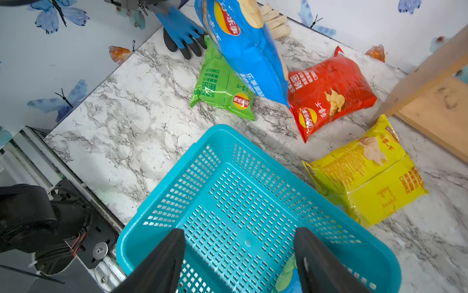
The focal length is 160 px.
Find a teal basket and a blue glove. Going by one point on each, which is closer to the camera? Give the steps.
Teal basket: at (228, 194), depth ≈ 36.3 cm
Blue glove: at (181, 29), depth ≈ 50.1 cm
Compare the depths: 36.3 < 50.1
Closer: teal basket
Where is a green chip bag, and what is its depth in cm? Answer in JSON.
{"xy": [221, 89], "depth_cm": 37.1}
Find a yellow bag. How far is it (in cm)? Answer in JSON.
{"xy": [368, 177], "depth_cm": 29.8}
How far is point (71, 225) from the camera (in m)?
0.313
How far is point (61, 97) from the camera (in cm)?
47.8
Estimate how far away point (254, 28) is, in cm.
18.0
